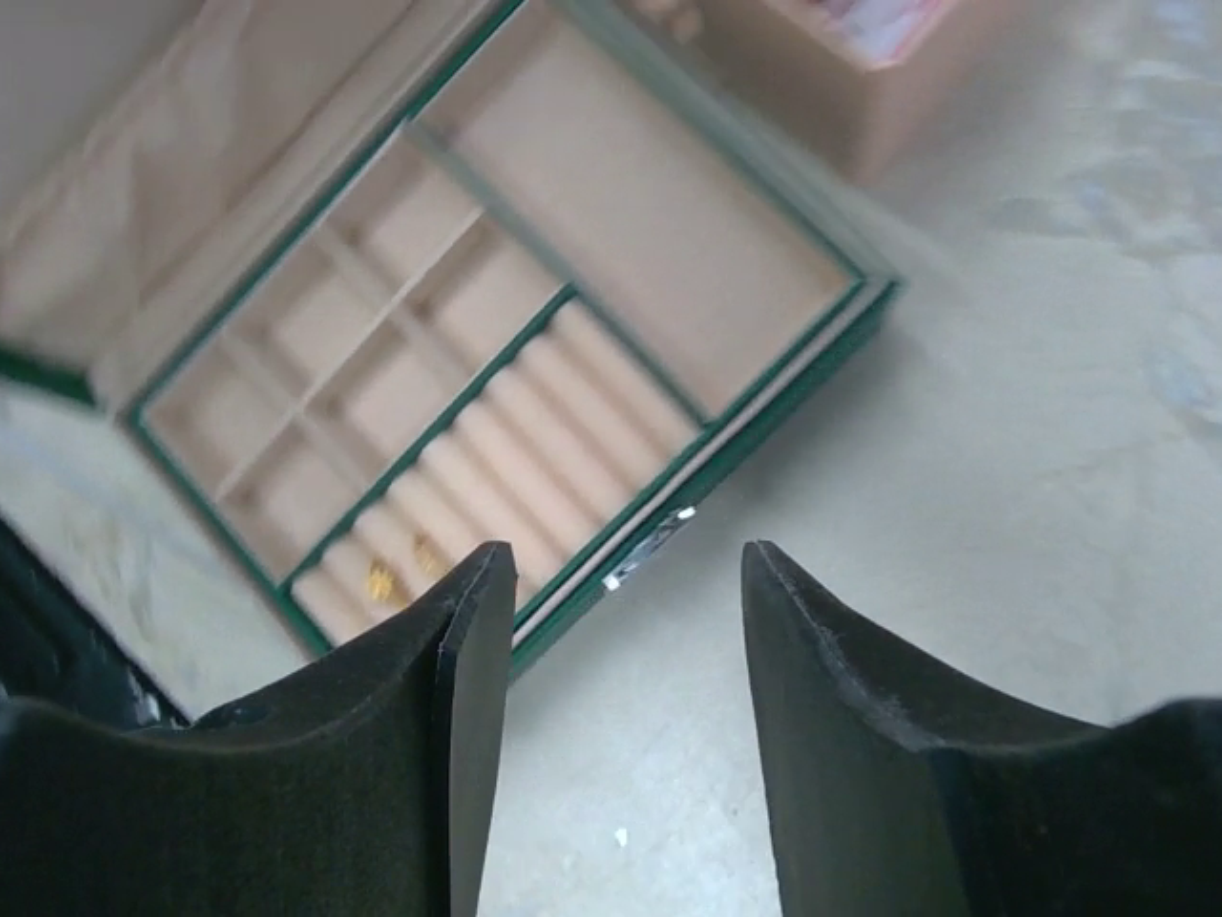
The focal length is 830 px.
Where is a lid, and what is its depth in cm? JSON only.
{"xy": [71, 157], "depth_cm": 25.0}
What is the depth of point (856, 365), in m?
0.310
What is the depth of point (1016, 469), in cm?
29.8
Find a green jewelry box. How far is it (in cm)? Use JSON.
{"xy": [443, 287], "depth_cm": 29.6}
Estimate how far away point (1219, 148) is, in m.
0.291
